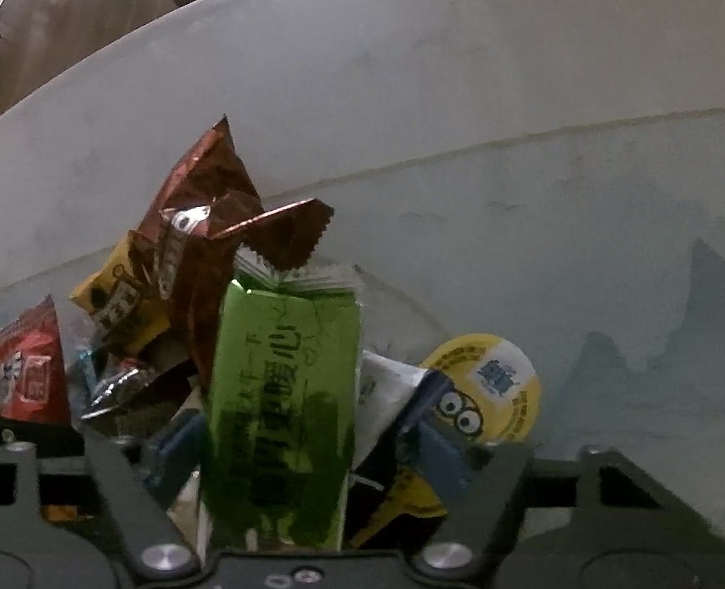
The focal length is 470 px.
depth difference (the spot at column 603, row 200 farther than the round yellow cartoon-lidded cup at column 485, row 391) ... 1 in
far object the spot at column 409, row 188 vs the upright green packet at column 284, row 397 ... the spot at column 409, row 188
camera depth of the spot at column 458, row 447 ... 4 in
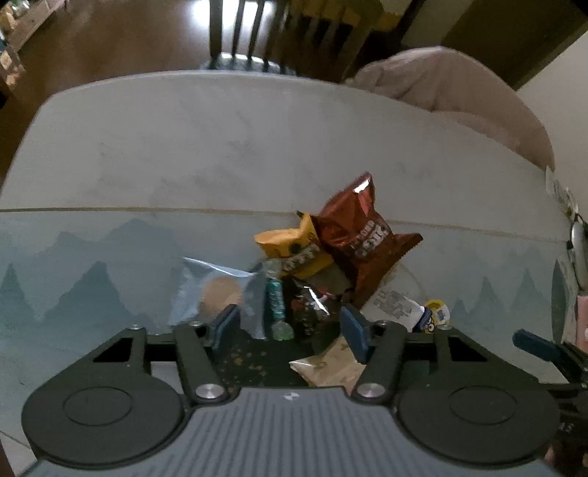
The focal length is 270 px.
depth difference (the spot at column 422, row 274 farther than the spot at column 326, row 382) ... 3 in
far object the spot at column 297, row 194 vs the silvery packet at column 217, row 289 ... the spot at column 297, row 194
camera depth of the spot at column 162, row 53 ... 45 in
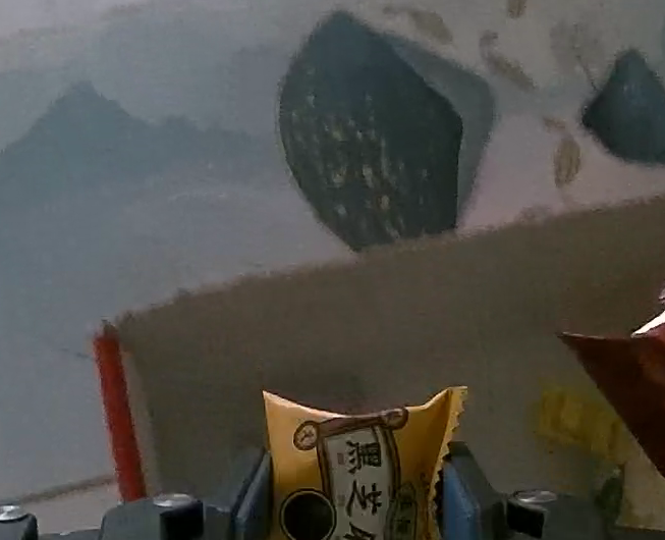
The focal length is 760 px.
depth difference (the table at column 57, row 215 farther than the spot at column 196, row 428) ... 2 in
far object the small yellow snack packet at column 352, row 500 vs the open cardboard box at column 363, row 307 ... the open cardboard box
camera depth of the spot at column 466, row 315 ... 12 in
